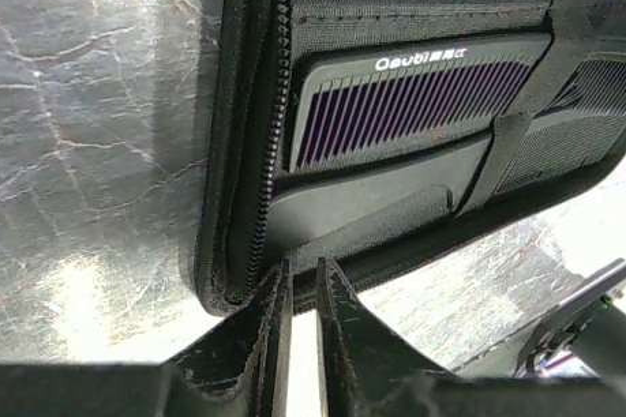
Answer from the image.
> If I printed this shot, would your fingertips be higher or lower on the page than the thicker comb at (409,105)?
Lower.
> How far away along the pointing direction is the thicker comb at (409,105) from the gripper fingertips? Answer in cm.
2.8 centimetres.
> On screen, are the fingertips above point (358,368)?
Yes.
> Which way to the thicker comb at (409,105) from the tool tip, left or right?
Right.
